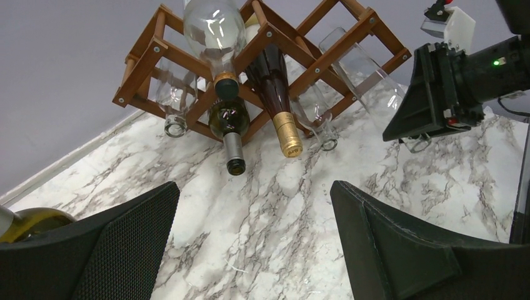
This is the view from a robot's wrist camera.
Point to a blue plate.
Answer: This photo doesn't show any blue plate.
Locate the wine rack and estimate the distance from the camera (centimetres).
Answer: (153, 46), 35.8 cm
